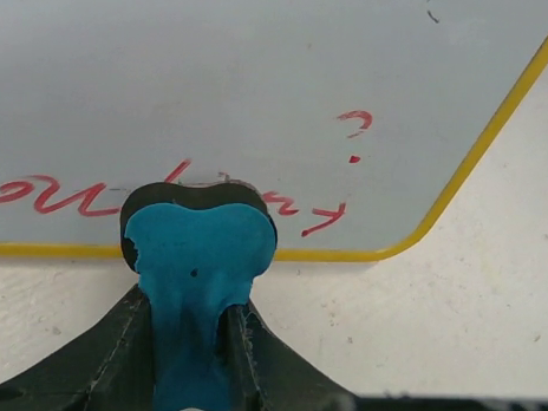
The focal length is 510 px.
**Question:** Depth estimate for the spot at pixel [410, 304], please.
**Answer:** Looks like 24.1 cm.

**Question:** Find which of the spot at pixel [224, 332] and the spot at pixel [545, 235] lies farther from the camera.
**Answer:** My answer is the spot at pixel [545, 235].

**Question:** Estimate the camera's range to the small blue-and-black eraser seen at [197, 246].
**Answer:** It's about 12.4 cm away.

